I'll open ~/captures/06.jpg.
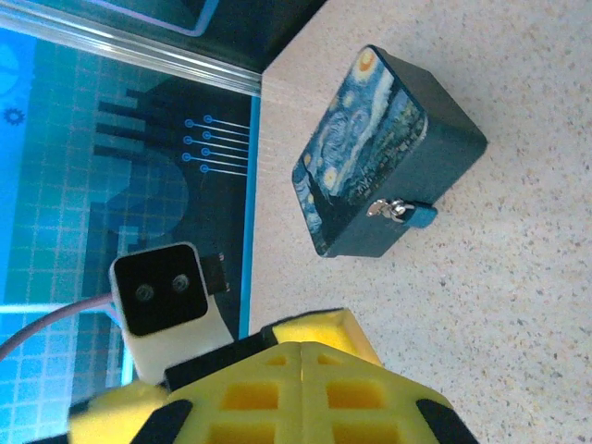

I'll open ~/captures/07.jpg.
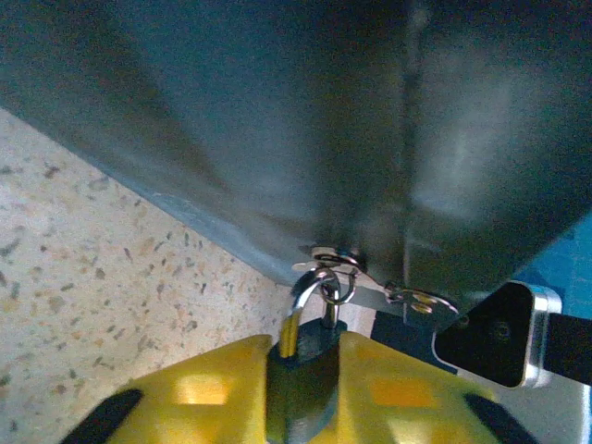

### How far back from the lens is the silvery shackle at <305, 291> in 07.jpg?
Roughly 87 mm

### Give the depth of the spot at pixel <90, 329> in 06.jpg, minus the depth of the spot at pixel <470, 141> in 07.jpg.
613 mm

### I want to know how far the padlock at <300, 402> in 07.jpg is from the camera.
Roughly 79 mm

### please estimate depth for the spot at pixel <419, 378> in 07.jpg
Roughly 68 mm

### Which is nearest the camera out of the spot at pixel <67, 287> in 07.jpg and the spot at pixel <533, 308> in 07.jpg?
The spot at pixel <67, 287> in 07.jpg

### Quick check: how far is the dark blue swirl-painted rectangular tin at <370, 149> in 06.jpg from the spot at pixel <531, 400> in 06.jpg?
Roughly 222 mm

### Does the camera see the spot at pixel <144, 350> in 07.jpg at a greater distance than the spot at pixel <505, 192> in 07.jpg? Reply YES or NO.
YES

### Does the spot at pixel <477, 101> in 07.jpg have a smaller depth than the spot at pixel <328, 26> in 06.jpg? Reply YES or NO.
YES

